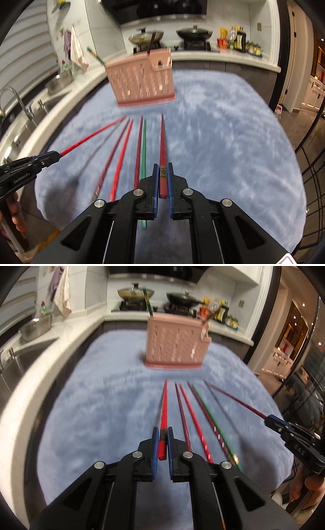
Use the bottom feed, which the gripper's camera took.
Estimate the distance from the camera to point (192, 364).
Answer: approx. 14.6 inches
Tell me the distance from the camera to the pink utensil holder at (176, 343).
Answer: approx. 12.0 inches
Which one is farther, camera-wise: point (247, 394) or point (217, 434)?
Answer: point (247, 394)
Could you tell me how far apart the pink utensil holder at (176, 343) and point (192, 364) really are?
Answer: approx. 3.7 inches
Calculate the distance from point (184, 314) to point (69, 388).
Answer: approx. 40.2 inches
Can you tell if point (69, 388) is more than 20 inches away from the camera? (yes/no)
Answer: no
